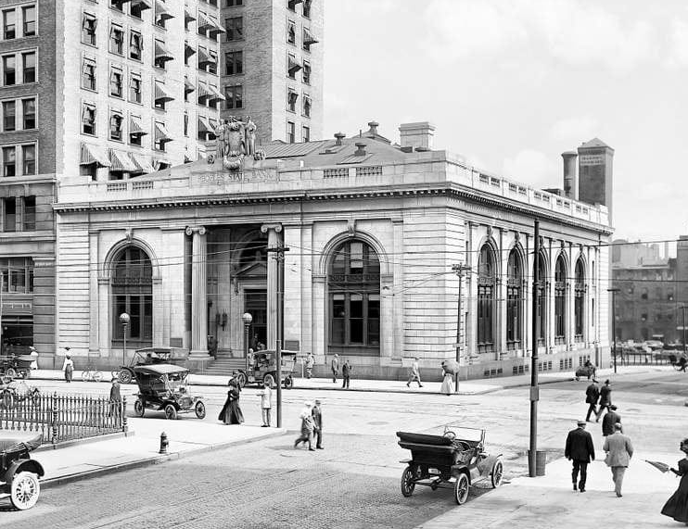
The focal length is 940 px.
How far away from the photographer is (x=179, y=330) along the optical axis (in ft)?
192

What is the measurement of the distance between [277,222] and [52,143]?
57.4 ft

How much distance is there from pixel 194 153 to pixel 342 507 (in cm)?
6140

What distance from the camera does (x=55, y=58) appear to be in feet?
206

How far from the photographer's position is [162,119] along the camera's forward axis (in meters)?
72.8

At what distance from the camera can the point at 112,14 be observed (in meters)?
67.1

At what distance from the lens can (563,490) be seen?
21.8m

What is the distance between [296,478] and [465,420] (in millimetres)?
13455

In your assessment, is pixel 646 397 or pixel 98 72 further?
pixel 98 72

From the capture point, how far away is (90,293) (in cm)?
6112

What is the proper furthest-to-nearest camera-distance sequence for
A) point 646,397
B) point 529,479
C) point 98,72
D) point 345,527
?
point 98,72 > point 646,397 > point 529,479 > point 345,527

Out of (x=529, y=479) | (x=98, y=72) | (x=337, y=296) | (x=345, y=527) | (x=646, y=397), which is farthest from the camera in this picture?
(x=98, y=72)

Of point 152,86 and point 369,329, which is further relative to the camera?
point 152,86

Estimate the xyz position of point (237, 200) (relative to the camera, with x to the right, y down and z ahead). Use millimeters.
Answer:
(-6421, -3865, 57058)

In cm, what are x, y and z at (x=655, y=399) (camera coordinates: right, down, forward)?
(1506, 656, 4602)

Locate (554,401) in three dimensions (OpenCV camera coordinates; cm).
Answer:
(967, 633, 4363)

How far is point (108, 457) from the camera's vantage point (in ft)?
85.8

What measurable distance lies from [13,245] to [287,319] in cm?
2117

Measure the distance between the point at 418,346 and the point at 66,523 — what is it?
118 ft

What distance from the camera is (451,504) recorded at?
67.0 ft

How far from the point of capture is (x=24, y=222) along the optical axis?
208 ft

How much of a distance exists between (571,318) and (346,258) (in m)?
26.1
